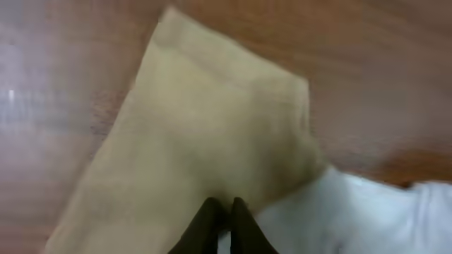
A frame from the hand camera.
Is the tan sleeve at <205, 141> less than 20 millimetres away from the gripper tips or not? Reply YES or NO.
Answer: NO
